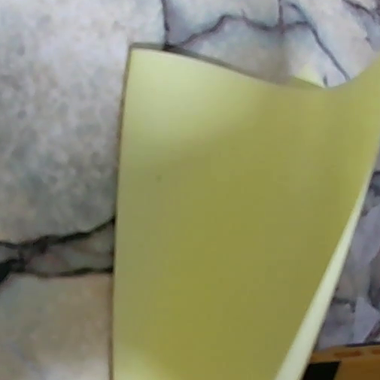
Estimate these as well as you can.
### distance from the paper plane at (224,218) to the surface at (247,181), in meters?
0.013 metres.

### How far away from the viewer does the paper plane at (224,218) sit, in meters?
0.137 metres.

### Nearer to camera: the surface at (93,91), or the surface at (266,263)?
The surface at (93,91).

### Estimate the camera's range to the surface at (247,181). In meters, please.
0.141 metres.

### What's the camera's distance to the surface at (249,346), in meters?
0.141 metres.

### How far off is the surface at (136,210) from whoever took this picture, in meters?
0.120 metres.

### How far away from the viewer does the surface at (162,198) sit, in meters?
0.124 metres.

